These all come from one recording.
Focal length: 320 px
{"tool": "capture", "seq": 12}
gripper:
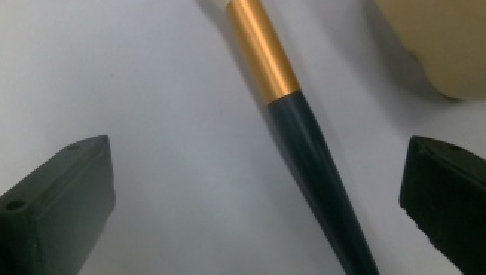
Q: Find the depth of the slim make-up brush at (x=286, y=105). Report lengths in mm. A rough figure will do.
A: 132 mm
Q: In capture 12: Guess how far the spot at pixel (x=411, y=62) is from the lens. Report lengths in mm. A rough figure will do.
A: 151 mm
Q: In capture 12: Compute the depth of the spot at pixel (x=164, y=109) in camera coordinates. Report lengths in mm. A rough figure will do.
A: 146 mm
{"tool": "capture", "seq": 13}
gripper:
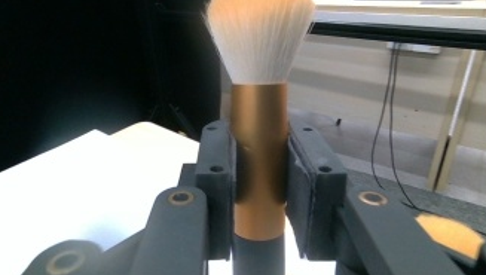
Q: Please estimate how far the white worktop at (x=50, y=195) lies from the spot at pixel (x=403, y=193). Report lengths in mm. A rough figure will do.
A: 1368 mm
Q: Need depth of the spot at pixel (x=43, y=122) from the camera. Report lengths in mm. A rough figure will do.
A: 1285 mm
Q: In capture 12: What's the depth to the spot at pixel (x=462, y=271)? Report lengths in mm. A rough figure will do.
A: 78 mm
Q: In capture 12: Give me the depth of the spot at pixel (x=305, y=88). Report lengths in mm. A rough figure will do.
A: 149 mm
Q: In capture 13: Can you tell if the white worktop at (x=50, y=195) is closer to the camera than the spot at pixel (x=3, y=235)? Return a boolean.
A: false
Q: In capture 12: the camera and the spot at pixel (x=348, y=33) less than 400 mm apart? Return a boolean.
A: true
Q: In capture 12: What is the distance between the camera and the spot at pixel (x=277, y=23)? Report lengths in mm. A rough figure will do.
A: 151 mm
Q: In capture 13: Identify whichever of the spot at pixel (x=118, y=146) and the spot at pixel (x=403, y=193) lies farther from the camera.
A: the spot at pixel (x=403, y=193)
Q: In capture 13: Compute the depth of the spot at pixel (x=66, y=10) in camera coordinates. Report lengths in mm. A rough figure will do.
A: 1237 mm
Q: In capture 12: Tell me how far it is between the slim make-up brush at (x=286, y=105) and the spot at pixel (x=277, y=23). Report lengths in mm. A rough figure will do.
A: 46 mm
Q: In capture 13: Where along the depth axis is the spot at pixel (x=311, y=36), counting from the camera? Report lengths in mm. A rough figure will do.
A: 1395 mm
